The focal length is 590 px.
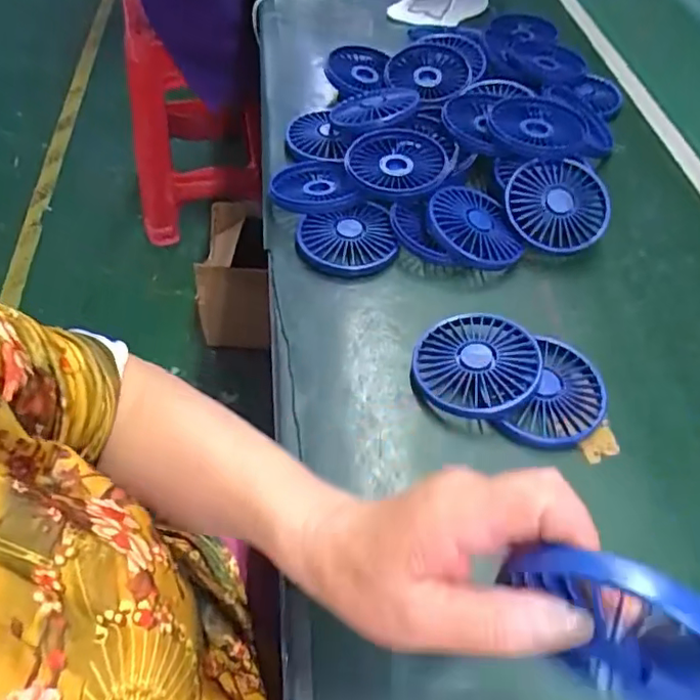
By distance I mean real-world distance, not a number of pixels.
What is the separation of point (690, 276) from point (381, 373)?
0.951 feet

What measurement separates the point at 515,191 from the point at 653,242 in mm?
135

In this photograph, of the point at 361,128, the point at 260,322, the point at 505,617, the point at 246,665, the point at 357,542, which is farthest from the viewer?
the point at 260,322

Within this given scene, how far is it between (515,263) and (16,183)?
139.4 centimetres

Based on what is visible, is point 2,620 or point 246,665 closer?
point 2,620

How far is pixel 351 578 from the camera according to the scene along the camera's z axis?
0.776 feet

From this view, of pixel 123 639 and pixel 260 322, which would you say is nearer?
pixel 123 639

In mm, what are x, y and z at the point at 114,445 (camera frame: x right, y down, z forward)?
(-133, 54, 335)

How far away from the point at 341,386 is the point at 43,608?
0.25 m

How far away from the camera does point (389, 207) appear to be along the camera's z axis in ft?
1.67

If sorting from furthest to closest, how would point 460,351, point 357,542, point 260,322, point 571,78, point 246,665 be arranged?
point 260,322, point 571,78, point 460,351, point 246,665, point 357,542

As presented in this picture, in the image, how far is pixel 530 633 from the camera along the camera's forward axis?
0.21 meters

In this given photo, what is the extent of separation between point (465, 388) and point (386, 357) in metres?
0.06

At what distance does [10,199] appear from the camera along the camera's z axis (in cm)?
146.7

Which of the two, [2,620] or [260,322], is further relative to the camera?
[260,322]

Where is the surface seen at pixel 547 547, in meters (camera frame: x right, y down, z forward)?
(0.069, 0.069, 0.210)

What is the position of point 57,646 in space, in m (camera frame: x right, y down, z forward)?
(-0.098, 0.099, 0.201)

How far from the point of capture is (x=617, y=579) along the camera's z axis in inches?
7.52

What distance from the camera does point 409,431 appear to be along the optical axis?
1.315 feet

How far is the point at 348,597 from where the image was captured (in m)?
0.24

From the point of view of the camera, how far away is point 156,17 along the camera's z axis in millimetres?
1000

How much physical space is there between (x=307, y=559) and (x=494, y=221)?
1.146 ft

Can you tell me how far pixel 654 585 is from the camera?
18.8 cm
